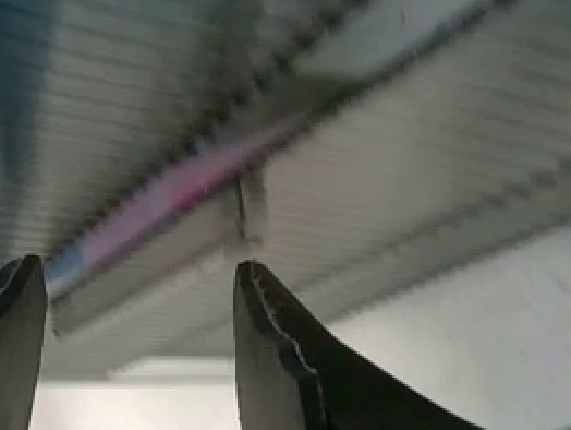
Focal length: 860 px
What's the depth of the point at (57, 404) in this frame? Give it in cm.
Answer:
around 43.9 centimetres
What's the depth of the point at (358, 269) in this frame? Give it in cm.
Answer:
around 21.7 centimetres
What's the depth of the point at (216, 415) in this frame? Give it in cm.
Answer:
around 31.5 centimetres
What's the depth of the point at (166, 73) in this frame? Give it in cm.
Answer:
around 12.6 centimetres
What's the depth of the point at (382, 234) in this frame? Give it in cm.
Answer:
around 19.7 centimetres
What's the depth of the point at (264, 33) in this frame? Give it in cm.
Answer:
around 12.1 centimetres
